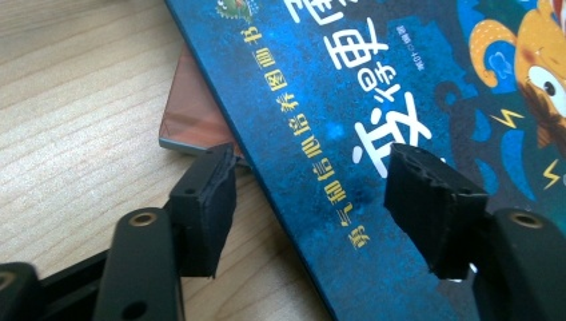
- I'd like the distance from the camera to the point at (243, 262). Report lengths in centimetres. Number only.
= 11.9
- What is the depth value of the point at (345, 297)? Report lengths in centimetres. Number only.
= 9.5
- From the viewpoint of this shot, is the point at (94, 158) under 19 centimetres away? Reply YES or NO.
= YES
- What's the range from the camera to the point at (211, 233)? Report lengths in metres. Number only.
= 0.070
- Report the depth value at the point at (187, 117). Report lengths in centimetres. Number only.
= 10.3
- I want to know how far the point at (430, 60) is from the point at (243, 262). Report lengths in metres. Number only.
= 0.122
